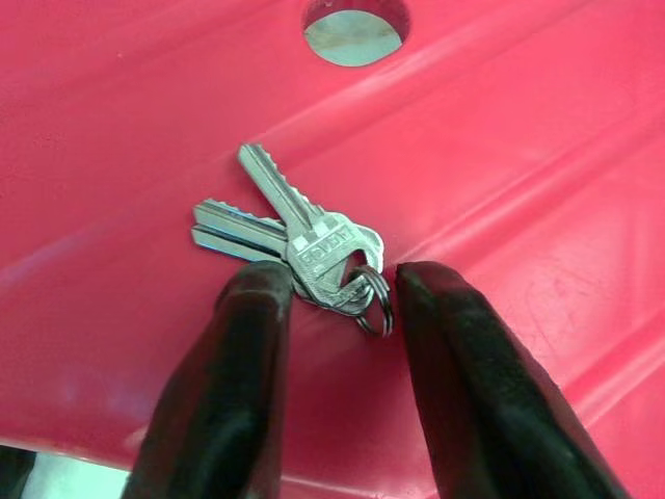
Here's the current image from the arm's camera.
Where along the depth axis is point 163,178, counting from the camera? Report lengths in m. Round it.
about 0.11 meters

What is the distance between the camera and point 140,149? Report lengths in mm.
about 109 millimeters

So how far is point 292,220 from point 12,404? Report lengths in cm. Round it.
about 7 centimeters

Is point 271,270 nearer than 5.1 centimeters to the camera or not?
no

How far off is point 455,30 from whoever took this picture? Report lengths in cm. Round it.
about 13 centimeters

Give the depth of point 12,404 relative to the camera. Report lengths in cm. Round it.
about 9 centimeters

